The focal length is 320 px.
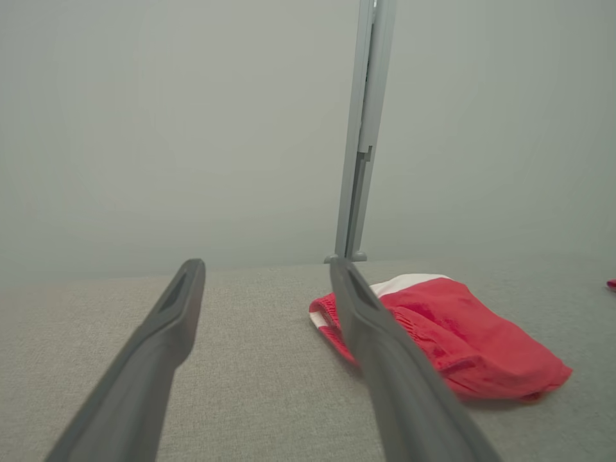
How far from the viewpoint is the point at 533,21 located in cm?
67.0

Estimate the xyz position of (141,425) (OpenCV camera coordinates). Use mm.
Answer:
(-30, 36, 55)

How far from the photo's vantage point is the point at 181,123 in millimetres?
554

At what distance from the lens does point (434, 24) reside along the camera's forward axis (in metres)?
0.633

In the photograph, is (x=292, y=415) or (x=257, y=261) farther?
(x=257, y=261)

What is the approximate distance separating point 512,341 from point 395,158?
1.687 ft

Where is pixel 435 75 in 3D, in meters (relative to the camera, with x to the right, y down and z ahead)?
(0.262, -0.322, 0.673)

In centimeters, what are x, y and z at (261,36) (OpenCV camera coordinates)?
(-8.3, -34.7, 54.6)

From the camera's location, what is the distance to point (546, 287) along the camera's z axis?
0.438 m

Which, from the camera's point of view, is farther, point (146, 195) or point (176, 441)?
point (146, 195)

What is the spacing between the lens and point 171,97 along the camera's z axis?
0.533 m

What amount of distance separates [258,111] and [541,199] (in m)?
0.734

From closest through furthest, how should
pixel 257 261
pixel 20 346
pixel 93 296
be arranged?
pixel 20 346 → pixel 93 296 → pixel 257 261

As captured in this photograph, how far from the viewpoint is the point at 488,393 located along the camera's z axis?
9.27 inches

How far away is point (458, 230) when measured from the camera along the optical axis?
32.87 inches

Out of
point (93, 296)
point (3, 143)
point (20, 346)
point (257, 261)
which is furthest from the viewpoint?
point (257, 261)

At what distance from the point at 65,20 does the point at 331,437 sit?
65.5cm

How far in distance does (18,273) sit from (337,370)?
66.5 centimetres

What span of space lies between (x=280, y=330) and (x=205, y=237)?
1.296 feet

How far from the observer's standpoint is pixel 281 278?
0.425 metres

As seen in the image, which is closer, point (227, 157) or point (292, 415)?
point (292, 415)

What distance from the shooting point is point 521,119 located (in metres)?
0.749

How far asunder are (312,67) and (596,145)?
0.724 m
